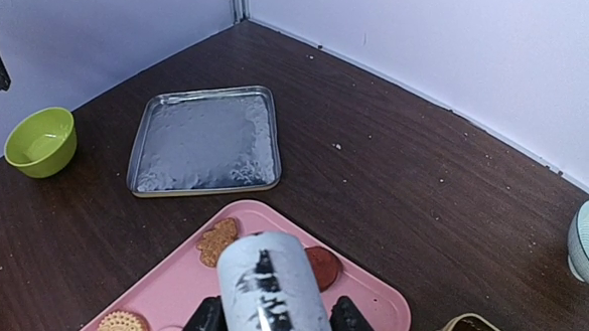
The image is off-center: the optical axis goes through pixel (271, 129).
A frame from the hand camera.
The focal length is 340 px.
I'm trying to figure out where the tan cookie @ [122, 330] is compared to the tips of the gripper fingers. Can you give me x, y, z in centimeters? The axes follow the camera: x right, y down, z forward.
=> (-13.6, 12.7, 15.9)
